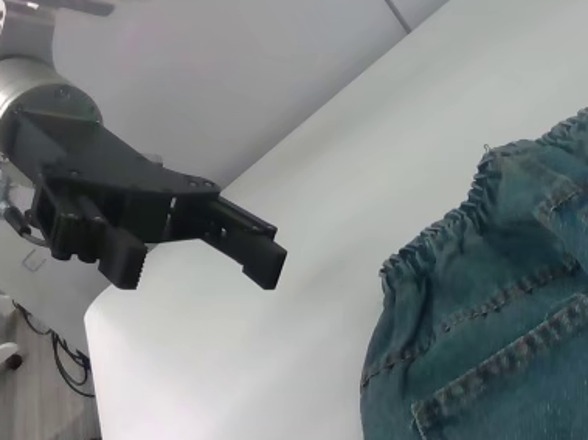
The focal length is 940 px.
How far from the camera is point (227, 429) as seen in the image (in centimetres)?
53.7

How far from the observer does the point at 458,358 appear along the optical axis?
44.3cm

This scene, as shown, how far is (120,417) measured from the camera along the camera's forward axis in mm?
639

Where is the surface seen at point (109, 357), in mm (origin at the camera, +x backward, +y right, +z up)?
(-734, -142, -106)

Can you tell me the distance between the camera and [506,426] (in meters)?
0.393

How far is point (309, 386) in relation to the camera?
0.516 meters

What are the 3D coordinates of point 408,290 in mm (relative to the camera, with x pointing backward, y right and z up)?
(-503, 62, -38)

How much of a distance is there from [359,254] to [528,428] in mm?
229

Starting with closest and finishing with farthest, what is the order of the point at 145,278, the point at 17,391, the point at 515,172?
the point at 515,172
the point at 145,278
the point at 17,391

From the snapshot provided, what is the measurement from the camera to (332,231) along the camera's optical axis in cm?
64.9

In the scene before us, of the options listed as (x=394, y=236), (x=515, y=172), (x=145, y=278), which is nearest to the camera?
(x=515, y=172)

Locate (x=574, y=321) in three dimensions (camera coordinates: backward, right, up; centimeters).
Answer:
(-41.1, 12.5, -4.5)

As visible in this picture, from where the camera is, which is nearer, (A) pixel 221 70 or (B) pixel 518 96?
(B) pixel 518 96

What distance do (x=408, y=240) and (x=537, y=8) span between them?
259mm

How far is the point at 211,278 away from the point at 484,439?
1.193 feet

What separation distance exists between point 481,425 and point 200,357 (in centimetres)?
27.0

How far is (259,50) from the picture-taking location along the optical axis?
84.7cm

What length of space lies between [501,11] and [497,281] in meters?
0.365

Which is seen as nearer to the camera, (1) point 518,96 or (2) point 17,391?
(1) point 518,96

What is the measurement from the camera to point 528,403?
1.293ft

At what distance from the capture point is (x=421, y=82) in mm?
756

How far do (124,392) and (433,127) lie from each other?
0.288 meters
